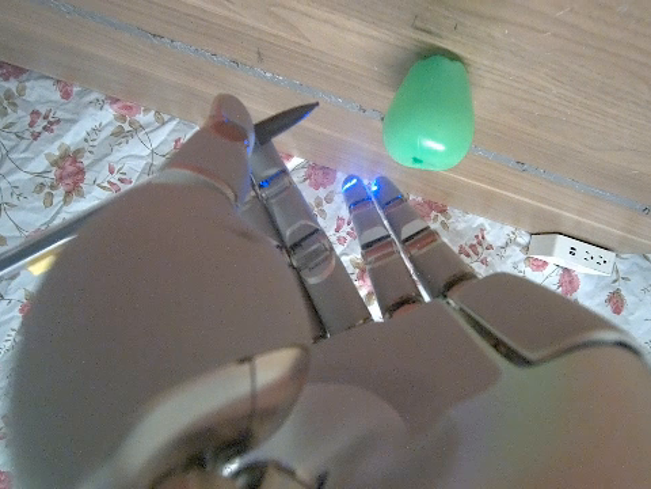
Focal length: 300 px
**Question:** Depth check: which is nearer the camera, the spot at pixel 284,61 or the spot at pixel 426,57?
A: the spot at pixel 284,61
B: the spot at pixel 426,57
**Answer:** B: the spot at pixel 426,57

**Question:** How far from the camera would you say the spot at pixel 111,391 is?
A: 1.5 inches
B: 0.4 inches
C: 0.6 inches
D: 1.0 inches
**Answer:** A: 1.5 inches

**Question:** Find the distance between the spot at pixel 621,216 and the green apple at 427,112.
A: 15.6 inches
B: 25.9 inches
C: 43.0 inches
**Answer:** A: 15.6 inches

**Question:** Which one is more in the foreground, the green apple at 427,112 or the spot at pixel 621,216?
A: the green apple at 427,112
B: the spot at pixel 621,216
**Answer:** A: the green apple at 427,112

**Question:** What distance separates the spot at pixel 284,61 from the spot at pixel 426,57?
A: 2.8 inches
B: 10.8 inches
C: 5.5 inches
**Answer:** C: 5.5 inches

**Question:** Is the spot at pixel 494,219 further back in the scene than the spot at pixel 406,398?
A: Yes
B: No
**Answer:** A: Yes

